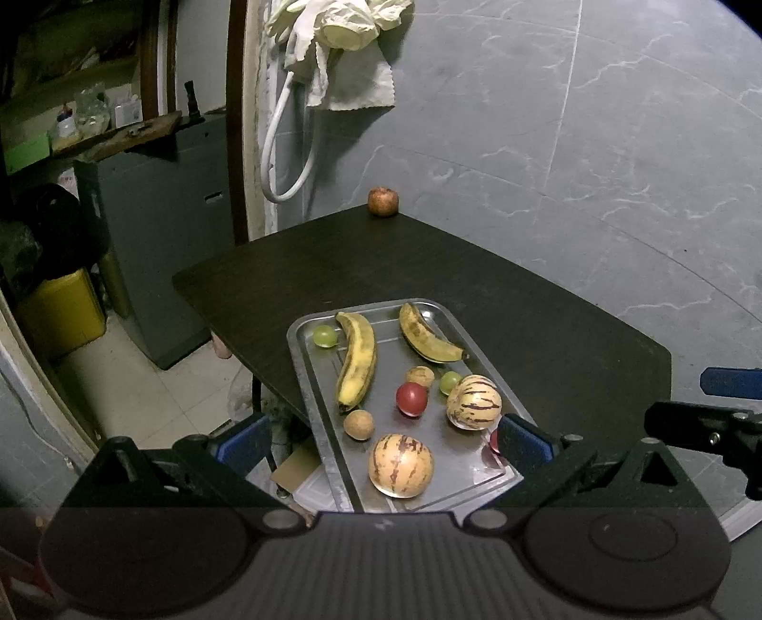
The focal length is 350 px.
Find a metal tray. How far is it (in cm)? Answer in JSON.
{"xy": [469, 474], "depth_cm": 29.8}
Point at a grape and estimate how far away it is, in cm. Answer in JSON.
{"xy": [324, 336], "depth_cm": 39.2}
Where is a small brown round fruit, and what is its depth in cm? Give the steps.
Location: (382, 199)
Edges: (367, 202), (398, 202)
Size in pixels = 398 - 367 = 31 px
Physical size ≈ 6.3 cm
Distance from the camera = focal length × physical size / size in pixels = 350 × 6.3 / 31 = 71.1 cm
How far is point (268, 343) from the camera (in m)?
0.398
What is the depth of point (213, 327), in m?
0.407
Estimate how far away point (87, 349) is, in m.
1.241
